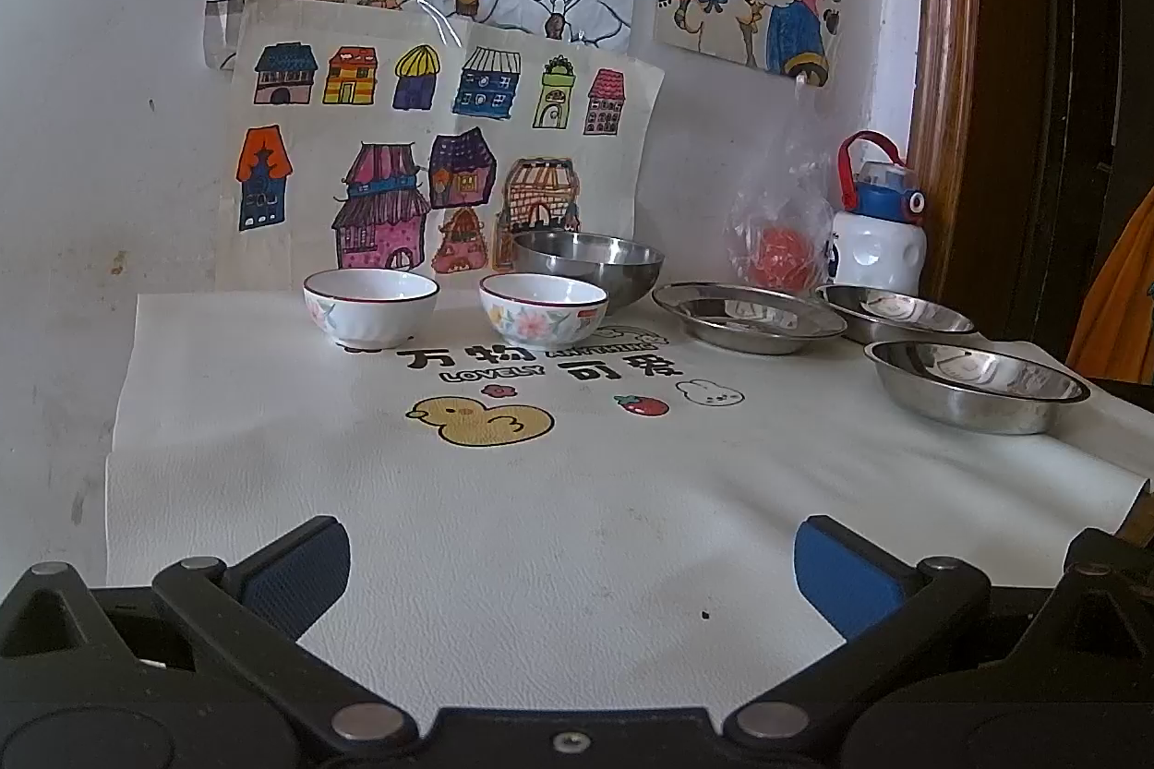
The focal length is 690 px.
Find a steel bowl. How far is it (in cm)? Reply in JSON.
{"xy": [628, 268], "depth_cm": 51.7}
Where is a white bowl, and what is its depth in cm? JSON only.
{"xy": [366, 309], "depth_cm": 39.6}
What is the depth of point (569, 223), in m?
0.62
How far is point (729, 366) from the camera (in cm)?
46.7
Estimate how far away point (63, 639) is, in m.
0.07
